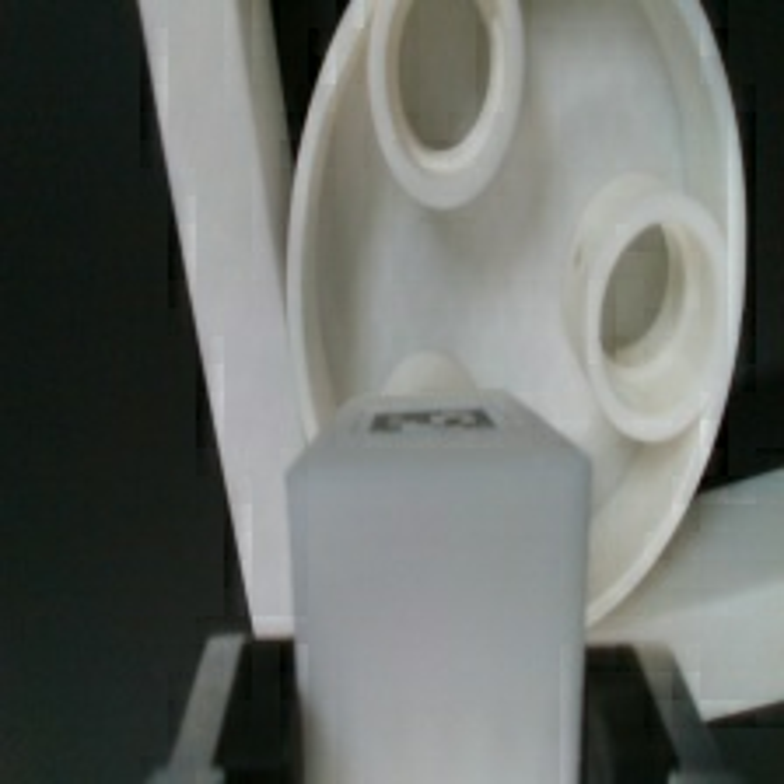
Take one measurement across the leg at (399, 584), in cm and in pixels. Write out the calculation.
Actual span ~ 3.8 cm
Edges: (295, 584), (582, 584)
Span in pixels = 582 - 295 = 287 px
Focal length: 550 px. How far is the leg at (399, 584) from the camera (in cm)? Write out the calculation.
Depth = focal length * actual span / span in pixels = 550 * 3.8 / 287 = 7.3 cm
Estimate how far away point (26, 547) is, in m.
0.174
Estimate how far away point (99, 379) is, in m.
0.162
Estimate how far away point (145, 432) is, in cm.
16.5
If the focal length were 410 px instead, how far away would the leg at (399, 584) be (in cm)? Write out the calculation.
Depth = focal length * actual span / span in pixels = 410 * 3.8 / 287 = 5.4 cm
